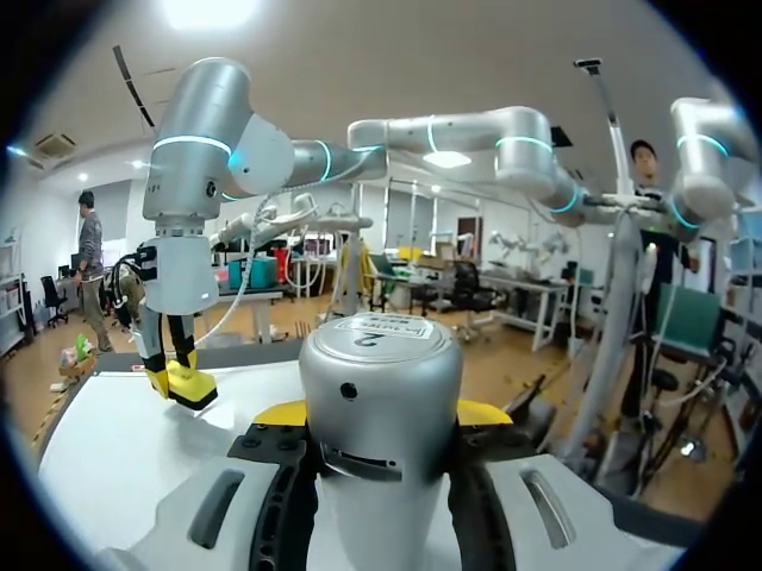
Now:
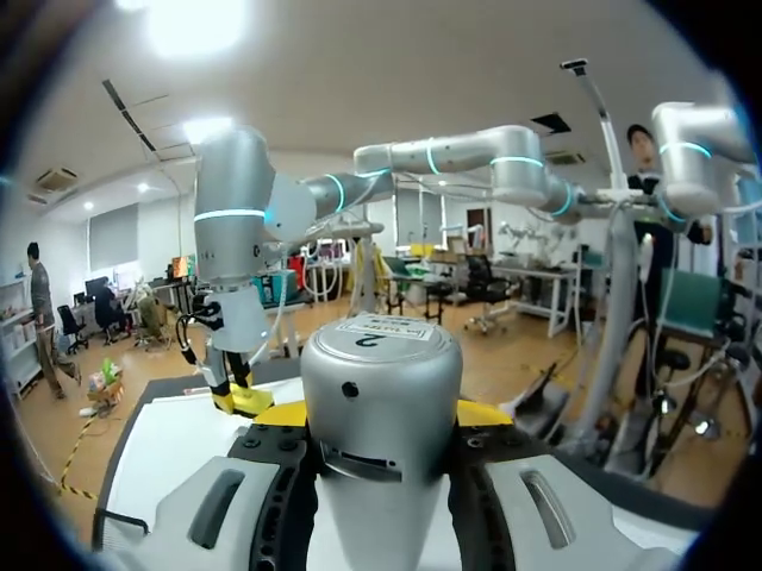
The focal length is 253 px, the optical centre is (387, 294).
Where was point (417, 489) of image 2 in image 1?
on the gripper
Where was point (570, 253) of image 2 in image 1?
[560, 269]
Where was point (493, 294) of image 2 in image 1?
[479, 303]
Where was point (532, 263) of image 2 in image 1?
[521, 275]
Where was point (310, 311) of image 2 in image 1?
[291, 305]
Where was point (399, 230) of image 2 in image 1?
[388, 232]
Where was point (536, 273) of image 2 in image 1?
[525, 284]
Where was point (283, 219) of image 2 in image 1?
[253, 164]
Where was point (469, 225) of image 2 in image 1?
[459, 233]
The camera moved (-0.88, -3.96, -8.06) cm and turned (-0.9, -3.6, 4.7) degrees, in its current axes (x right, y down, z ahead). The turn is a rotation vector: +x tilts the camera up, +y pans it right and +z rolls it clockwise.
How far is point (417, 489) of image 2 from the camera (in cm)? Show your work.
Match in image 1: it moves with the camera, so can't triangulate
Estimated depth ≈ 6.8 cm
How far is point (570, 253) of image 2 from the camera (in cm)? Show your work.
Match in image 1: (560, 269)
Lens distortion: too large to triangulate
Estimated depth ≈ 359.6 cm
